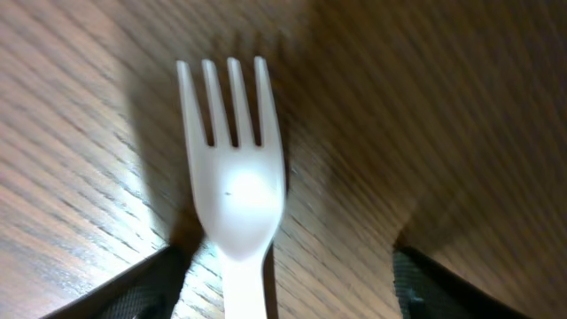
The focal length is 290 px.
is the fork at (236,173) on the gripper's right side
Answer:
No.
Is moving up or moving down in the wrist cam view what aims the gripper at the fork at (236,173)?
Answer:
up
